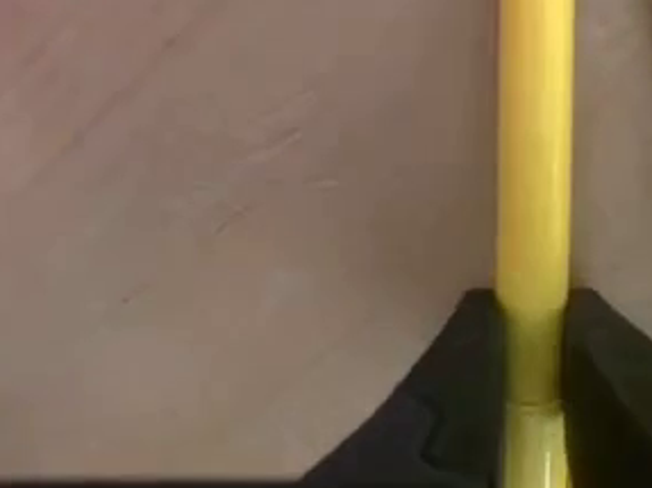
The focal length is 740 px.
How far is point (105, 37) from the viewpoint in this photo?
0.325 ft

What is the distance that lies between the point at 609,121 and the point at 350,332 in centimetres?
4.6

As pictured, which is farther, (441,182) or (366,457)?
(441,182)

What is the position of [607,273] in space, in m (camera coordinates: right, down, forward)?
(0.038, 0.004, 0.096)

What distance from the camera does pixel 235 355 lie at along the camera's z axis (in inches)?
4.31

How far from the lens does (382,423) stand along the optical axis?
6.7cm

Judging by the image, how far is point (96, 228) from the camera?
10.8cm

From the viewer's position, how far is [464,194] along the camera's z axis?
3.80 inches

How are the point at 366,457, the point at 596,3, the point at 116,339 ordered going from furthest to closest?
1. the point at 116,339
2. the point at 596,3
3. the point at 366,457

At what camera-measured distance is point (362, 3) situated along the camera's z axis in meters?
0.091

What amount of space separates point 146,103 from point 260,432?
5.0 centimetres

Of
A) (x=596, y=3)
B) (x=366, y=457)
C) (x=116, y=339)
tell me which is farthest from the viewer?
(x=116, y=339)

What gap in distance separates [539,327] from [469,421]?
0.028 metres

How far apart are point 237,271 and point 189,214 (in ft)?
0.033

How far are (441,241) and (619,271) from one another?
24mm

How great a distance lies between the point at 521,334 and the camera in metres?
0.091

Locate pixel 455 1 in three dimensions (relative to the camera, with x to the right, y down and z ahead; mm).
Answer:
(16, -30, 89)

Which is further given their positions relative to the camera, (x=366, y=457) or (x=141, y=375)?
(x=141, y=375)

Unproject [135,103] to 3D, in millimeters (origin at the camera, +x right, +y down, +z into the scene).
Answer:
(-25, -19, 101)

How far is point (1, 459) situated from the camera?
0.123m

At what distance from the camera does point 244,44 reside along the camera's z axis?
96 mm

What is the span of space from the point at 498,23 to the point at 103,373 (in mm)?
75

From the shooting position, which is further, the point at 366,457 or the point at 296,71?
the point at 296,71
